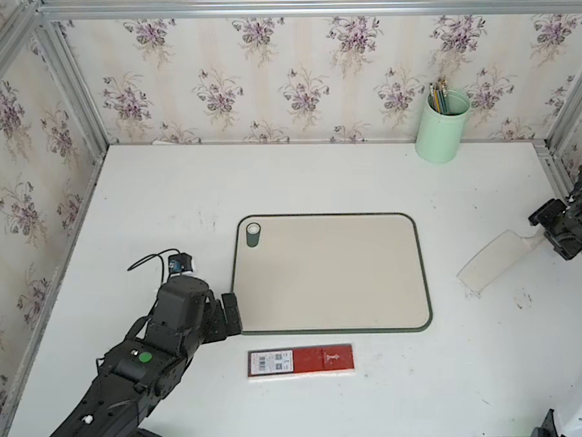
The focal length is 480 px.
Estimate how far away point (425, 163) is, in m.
1.204
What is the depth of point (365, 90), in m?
1.161
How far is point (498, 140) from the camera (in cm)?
128.0
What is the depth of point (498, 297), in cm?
95.9
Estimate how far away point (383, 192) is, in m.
1.260
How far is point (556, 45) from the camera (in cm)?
107.3
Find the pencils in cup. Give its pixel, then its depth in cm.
(437, 98), 111.0 cm
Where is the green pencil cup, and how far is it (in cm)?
(439, 138), 114.4 cm
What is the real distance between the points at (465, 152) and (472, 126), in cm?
7.7
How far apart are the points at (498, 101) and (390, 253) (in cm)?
50.0
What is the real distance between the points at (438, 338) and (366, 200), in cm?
34.9
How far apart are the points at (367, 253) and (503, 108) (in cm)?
53.6
